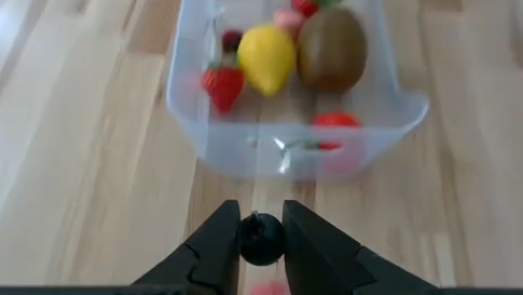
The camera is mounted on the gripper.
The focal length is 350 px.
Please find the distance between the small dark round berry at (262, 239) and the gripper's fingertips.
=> The fingertips are 13mm from the small dark round berry at (262, 239).
